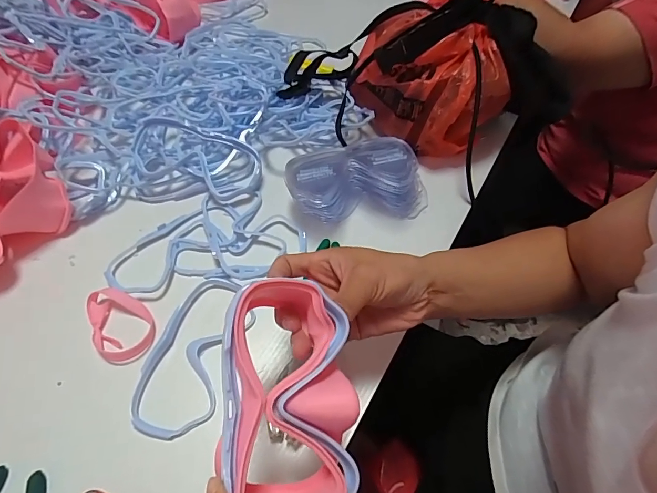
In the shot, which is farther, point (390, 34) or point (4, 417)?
point (390, 34)

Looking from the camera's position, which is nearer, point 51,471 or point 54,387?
point 51,471

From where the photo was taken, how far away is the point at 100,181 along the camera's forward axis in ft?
1.597

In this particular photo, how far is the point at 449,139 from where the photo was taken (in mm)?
485

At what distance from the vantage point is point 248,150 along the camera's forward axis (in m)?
0.476

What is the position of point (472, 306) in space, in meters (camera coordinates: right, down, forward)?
(0.119, 0.049, 0.322)

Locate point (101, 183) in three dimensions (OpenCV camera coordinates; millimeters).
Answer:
(-282, -79, 488)

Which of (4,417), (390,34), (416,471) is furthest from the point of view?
(416,471)

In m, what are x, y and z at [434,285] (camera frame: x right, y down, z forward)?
(0.081, 0.030, 0.298)

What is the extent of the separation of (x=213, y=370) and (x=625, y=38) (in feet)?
2.366

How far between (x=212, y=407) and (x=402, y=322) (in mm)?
179

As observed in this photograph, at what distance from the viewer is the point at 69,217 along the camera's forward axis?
0.433 m

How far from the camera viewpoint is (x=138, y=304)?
388 millimetres

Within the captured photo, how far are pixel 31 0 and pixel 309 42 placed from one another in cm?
43.3

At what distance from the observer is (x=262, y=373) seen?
35.5cm

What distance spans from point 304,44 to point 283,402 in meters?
0.645

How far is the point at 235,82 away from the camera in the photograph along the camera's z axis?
52.3 centimetres

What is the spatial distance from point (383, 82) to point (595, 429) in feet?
1.350

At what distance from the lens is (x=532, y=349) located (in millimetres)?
454

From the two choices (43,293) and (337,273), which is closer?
(337,273)

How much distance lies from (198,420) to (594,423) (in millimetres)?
292

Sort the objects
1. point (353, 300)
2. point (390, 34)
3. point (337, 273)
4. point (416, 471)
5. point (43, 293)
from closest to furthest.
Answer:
point (353, 300) → point (337, 273) → point (43, 293) → point (390, 34) → point (416, 471)

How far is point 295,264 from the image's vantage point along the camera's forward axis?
300 mm
